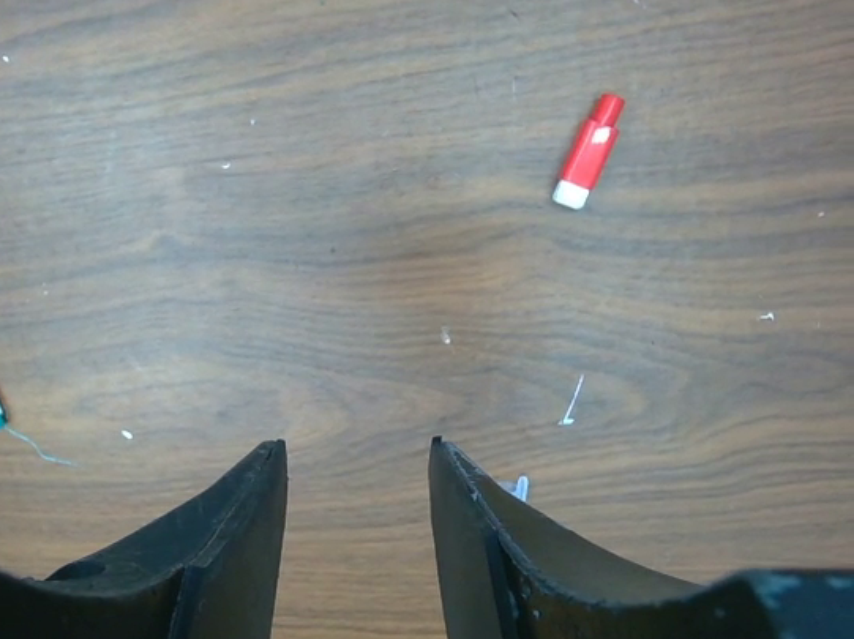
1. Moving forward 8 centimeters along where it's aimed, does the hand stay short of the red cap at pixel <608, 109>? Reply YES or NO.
YES.
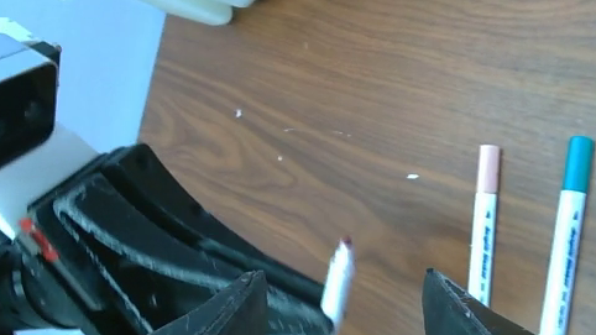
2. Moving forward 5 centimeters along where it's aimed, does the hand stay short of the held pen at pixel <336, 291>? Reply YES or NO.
NO.
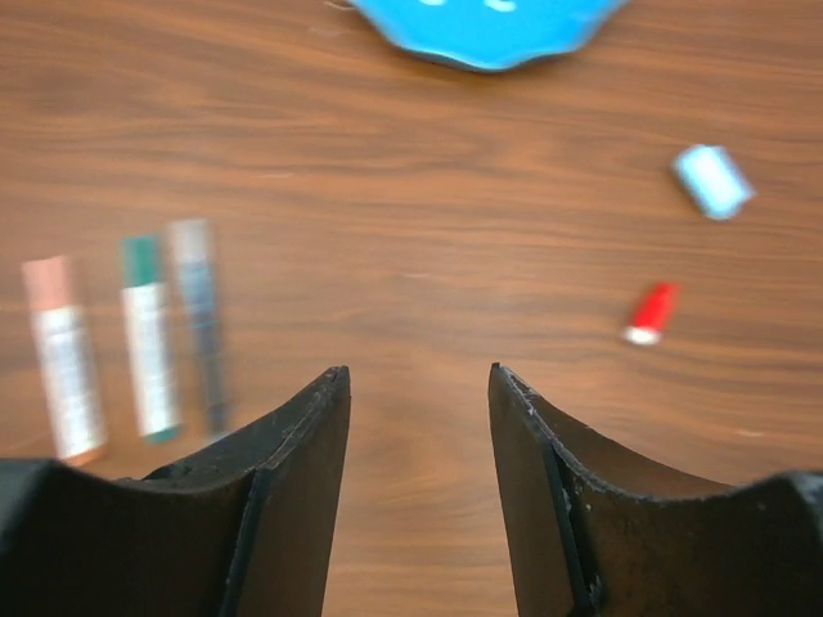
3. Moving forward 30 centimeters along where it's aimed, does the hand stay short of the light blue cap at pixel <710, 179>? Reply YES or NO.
NO.
